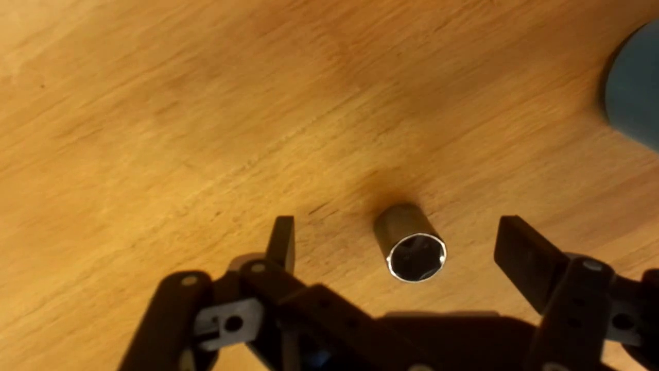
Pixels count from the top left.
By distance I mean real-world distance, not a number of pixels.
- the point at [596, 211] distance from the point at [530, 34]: 9.9 centimeters
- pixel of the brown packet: not in view
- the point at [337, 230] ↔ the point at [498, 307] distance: 10.7 centimeters
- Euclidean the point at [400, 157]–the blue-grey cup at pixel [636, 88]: 9.2 centimeters
